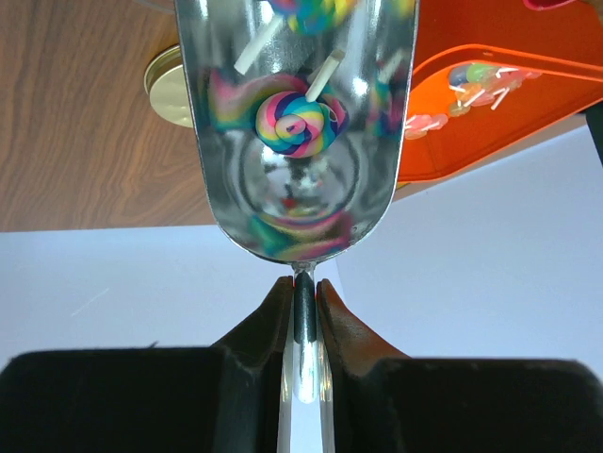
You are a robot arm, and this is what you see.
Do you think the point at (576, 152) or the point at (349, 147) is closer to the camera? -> The point at (349, 147)
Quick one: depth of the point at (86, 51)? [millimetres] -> Approximately 195 millimetres
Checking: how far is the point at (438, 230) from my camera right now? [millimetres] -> Approximately 728 millimetres
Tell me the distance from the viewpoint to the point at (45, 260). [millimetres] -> Approximately 505 millimetres
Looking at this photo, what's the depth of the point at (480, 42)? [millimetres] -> Approximately 179 millimetres
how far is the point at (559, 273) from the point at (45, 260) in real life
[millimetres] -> Approximately 767 millimetres
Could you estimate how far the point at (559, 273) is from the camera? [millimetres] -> Approximately 585 millimetres
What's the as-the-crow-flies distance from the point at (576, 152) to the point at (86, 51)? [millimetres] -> Approximately 645 millimetres
